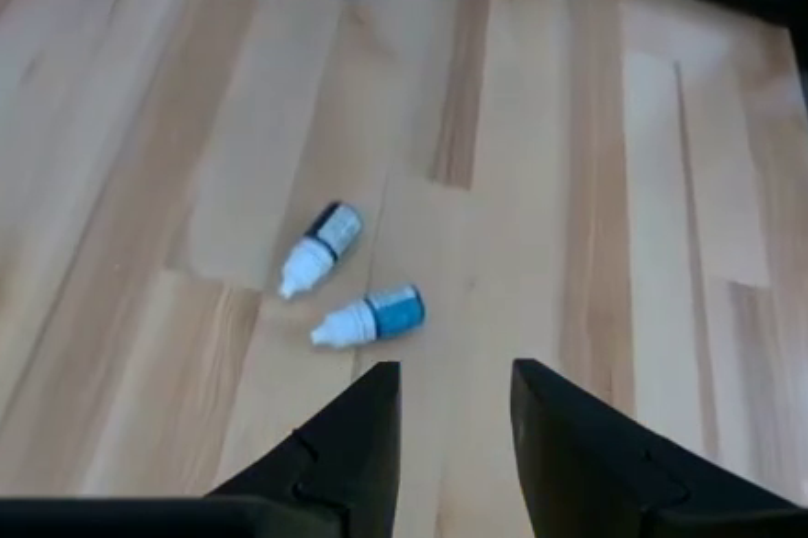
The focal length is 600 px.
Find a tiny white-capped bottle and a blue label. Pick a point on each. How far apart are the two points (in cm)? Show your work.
Tiny white-capped bottle: at (331, 235), depth ≈ 25.5 cm
Blue label: at (395, 305), depth ≈ 24.8 cm
Offset across the image ≈ 4.1 cm
Depth offset = 25.5 − 24.8 = 0.7 cm
Straight-line distance = √(offset across the image² + depth offset²) = √(4.1² + 0.7²) = 4.2 cm
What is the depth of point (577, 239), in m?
0.307
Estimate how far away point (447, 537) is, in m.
0.232
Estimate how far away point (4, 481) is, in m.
0.205
